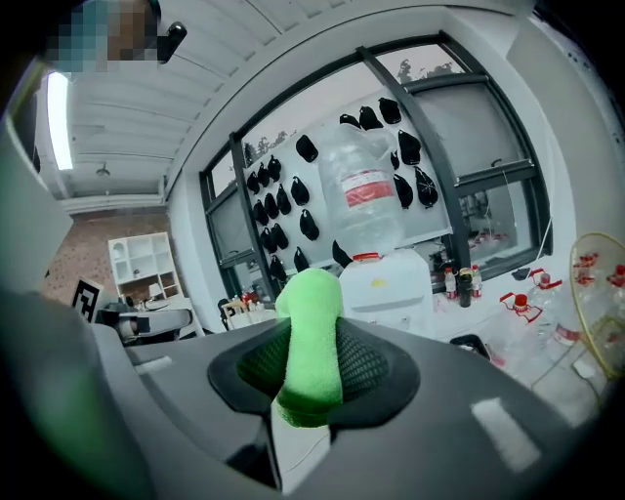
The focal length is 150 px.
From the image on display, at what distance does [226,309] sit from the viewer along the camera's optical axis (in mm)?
1195

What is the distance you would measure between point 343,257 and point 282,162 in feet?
3.430

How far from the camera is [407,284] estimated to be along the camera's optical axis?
1.265 feet

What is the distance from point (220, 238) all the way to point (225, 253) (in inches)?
8.59

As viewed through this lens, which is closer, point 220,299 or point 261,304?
point 261,304

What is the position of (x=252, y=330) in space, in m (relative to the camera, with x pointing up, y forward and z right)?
(-0.053, 0.080, -0.038)

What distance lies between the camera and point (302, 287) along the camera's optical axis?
101 millimetres

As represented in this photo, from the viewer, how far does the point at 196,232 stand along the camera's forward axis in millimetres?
1728

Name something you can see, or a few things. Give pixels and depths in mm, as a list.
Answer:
- cloth [310, 337]: 83 mm
- dispenser [392, 283]: 404 mm

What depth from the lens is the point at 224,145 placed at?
5.206 ft

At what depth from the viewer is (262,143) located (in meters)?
1.386

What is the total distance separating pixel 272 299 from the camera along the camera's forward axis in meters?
1.468

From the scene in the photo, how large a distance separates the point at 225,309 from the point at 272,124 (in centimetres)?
195.2

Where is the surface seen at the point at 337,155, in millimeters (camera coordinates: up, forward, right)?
(304, 446, 79)

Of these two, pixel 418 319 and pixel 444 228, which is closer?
pixel 418 319

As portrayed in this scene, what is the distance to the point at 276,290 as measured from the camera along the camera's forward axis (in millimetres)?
1509

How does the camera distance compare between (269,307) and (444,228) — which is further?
(269,307)

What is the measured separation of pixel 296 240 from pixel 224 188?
1.372 m
